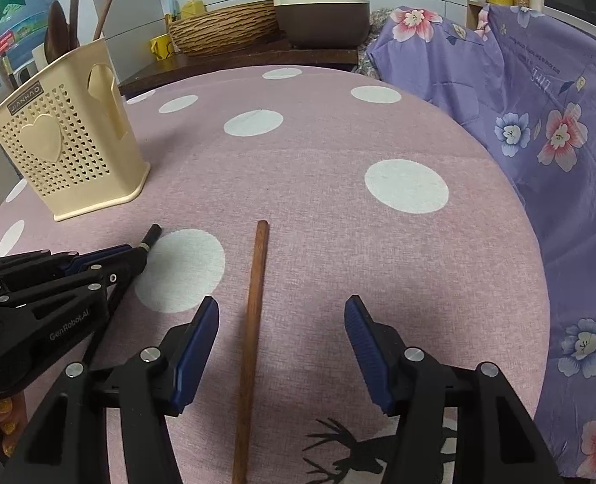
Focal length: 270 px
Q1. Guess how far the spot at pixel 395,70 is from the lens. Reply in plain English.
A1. The spot at pixel 395,70 lies at roughly 51 cm from the camera.

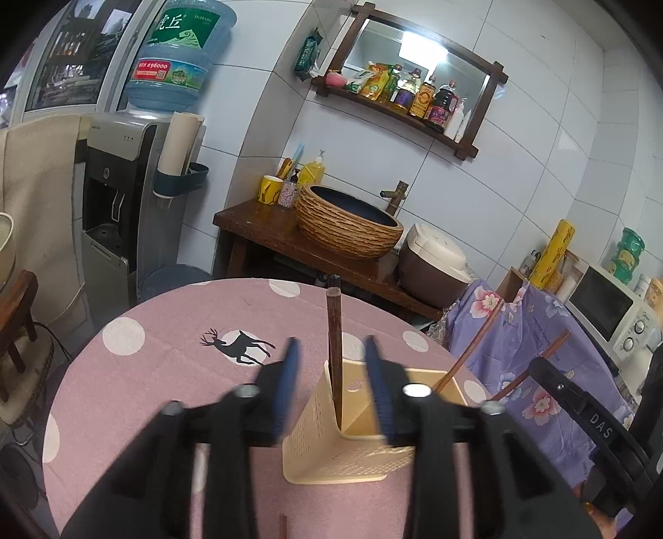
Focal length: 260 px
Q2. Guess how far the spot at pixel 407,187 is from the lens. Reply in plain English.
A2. The spot at pixel 407,187 lies at roughly 104 cm from the camera.

